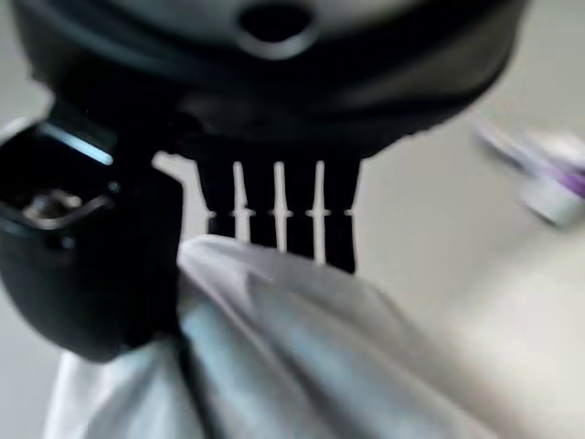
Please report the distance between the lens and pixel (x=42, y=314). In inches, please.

about 2.4in

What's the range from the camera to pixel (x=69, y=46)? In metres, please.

about 0.044m

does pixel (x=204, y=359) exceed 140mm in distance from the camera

nope

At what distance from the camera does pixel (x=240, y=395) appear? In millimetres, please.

about 64mm

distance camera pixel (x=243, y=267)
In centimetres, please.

about 8.8cm

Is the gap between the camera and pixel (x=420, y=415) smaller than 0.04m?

nope

